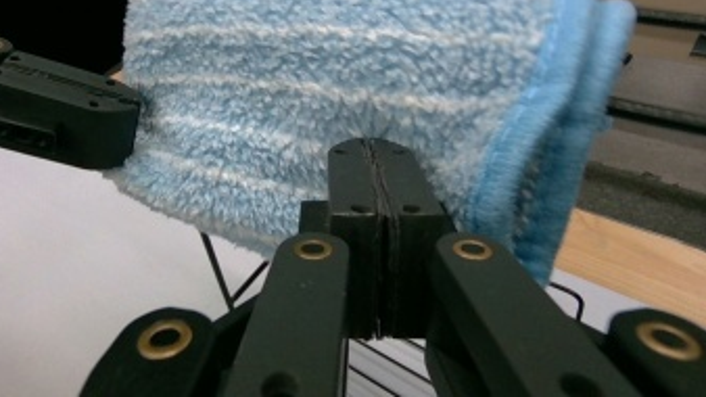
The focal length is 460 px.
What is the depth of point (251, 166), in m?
0.14
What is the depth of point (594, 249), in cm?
39.9
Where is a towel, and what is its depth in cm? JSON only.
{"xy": [450, 57], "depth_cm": 11.6}
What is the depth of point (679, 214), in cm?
116.3
